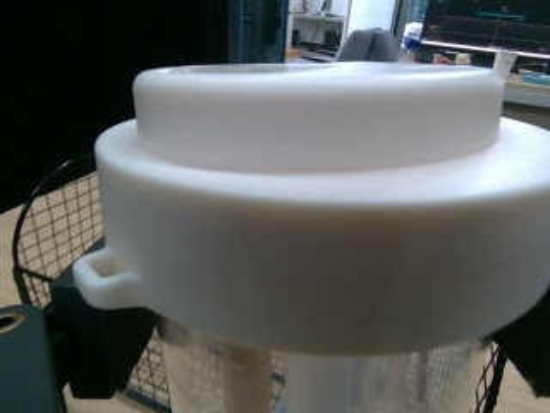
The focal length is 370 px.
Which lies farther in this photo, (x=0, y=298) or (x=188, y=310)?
(x=0, y=298)

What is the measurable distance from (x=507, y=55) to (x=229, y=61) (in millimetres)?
1070

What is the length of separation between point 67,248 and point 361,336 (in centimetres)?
49.3

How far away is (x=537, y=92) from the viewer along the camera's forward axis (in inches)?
51.81

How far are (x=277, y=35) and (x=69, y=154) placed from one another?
3.655ft

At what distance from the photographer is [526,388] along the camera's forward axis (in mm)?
330

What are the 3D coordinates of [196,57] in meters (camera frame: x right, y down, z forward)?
(-0.274, -0.523, 1.314)

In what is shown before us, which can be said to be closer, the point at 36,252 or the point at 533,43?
the point at 36,252

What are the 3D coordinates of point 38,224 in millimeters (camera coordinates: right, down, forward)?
(-318, 24, 505)

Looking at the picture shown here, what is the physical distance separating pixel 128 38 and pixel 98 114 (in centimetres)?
28.7

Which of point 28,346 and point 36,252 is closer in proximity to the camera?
point 28,346

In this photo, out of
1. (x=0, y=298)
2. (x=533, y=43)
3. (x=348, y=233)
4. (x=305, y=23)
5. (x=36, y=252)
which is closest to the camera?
(x=348, y=233)

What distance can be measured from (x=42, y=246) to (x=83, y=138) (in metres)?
0.86

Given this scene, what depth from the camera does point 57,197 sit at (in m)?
0.57

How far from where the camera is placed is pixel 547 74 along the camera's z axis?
4.996 feet

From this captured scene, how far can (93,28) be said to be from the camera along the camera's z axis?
1144 millimetres

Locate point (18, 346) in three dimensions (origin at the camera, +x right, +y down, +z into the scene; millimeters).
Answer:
(-40, 22, 58)

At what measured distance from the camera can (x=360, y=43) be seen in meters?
3.24

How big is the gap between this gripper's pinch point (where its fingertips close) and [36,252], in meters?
0.46

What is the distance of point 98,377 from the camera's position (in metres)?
0.07

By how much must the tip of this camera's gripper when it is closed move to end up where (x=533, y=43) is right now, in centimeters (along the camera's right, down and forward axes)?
(112.6, -72.1, 149.7)

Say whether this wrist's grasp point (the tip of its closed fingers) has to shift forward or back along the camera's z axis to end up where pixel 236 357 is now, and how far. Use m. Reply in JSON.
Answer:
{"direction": "back", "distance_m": 0.052}

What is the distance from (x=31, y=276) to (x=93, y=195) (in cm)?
32.6

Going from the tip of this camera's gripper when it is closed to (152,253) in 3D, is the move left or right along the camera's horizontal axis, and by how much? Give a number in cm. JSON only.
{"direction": "left", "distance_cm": 2.9}

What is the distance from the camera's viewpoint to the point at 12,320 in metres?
0.06

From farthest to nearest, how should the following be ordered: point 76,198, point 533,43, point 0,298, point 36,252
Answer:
point 533,43, point 76,198, point 36,252, point 0,298

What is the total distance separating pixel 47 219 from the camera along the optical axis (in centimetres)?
51.7
